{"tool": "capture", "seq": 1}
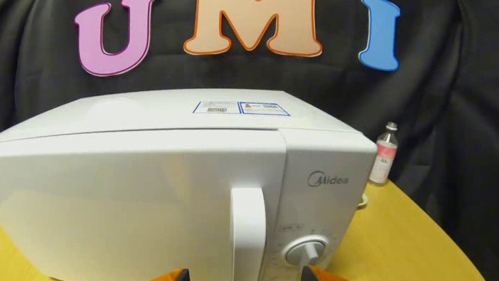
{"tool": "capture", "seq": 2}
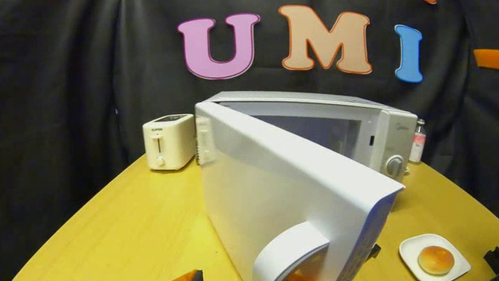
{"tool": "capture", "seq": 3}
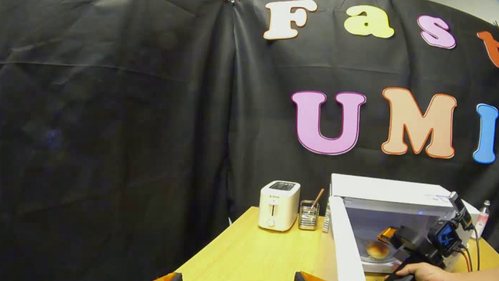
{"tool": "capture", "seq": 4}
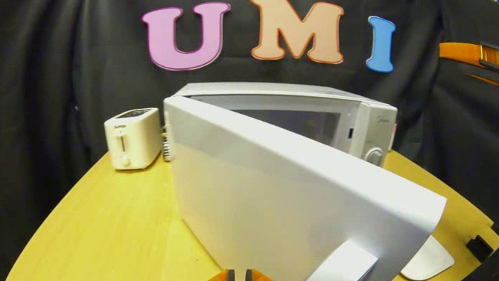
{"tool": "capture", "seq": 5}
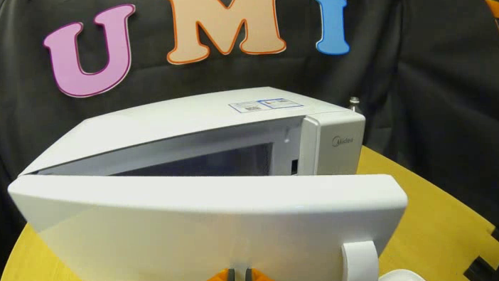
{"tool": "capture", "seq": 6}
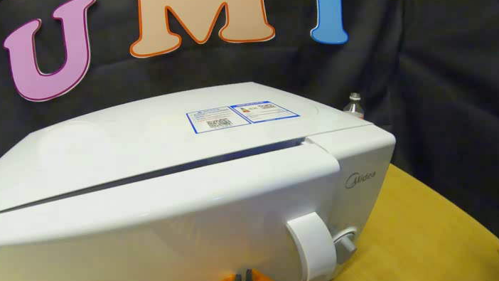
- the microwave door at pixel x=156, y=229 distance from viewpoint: 8.7 centimeters.
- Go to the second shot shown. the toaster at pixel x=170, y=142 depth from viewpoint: 60.5 centimeters.
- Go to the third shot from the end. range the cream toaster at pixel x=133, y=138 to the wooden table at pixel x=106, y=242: 32.1 centimeters.
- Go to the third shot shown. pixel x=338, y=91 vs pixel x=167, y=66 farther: Pixel x=338, y=91.
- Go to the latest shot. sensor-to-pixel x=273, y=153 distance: 12.9 centimeters.
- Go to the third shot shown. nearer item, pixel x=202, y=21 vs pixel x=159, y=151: Pixel x=159, y=151.
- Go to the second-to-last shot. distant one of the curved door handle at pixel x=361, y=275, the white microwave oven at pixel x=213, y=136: The white microwave oven.
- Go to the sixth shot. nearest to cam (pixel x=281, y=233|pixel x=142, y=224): Pixel x=142, y=224.
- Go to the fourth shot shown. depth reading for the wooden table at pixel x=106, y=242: 28.5 centimeters.
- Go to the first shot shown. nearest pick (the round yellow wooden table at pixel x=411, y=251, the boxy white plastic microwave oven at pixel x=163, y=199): The boxy white plastic microwave oven.
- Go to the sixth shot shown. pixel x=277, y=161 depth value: 12.1 centimeters.
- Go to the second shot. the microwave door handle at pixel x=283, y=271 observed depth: 10.0 centimeters.
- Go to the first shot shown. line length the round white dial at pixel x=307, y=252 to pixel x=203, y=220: 9.3 centimeters.
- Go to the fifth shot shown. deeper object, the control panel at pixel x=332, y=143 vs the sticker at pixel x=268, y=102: The sticker.
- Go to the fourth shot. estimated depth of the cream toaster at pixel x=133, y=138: 53.1 centimeters.
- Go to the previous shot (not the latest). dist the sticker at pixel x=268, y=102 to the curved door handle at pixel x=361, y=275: 26.1 centimeters.
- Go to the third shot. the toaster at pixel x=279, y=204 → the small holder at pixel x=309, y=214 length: 13.5 centimeters.
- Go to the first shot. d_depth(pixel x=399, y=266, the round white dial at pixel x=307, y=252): 11.0 centimeters.
